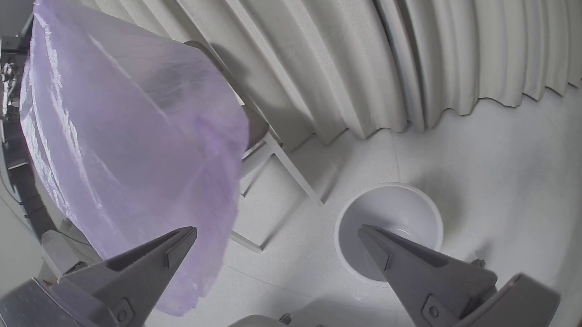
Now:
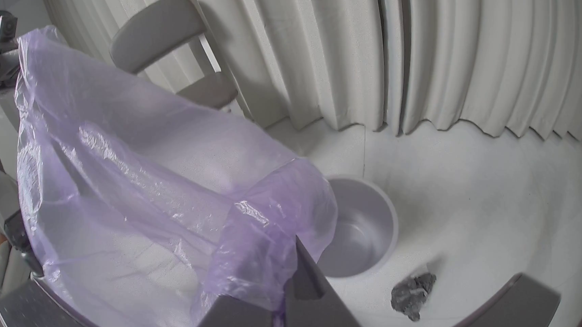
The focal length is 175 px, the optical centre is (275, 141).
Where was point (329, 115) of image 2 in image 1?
[354, 125]
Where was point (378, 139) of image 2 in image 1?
[406, 139]
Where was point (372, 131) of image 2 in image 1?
[399, 133]
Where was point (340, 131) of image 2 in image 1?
[368, 139]
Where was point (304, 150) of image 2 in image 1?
[337, 166]
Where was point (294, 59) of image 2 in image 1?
[309, 80]
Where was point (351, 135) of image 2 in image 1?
[379, 140]
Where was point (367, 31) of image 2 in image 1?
[373, 39]
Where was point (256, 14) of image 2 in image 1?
[267, 46]
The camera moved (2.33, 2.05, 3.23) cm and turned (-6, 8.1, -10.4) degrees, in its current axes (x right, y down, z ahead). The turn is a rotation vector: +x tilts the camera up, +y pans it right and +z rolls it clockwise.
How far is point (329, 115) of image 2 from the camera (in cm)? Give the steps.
Match in image 1: (354, 125)
Lens distortion: small
Without the rotation = (354, 125) rotated by (6, -8.1, 10.4) degrees = (330, 120)
Parallax in y = 120 - 115 = 5 px, too small to triangulate
Estimated depth: about 80.4 cm
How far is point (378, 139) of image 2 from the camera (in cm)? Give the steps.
Match in image 1: (406, 139)
Lens distortion: too large to triangulate
Estimated depth: about 70.3 cm
